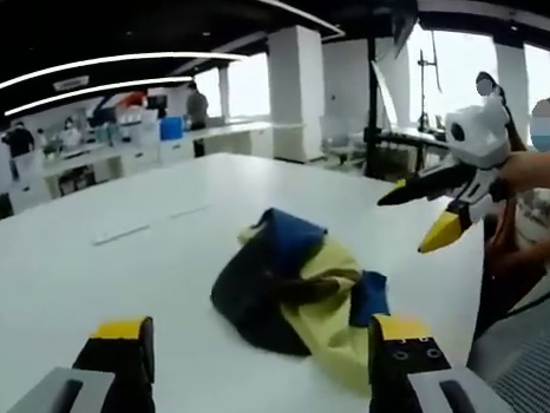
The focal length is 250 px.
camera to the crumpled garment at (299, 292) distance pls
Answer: 23.9 cm.
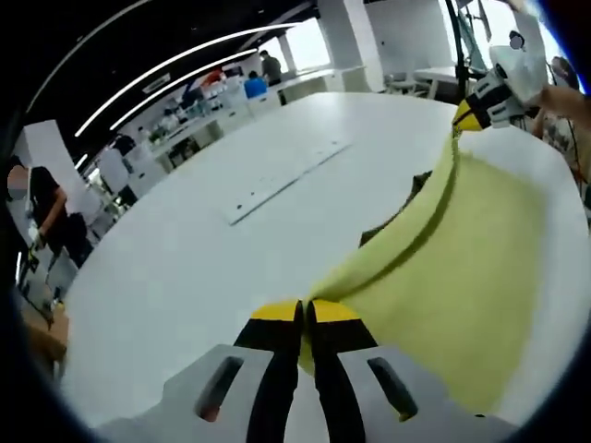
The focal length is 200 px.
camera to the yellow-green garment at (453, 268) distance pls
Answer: 13.8 cm.
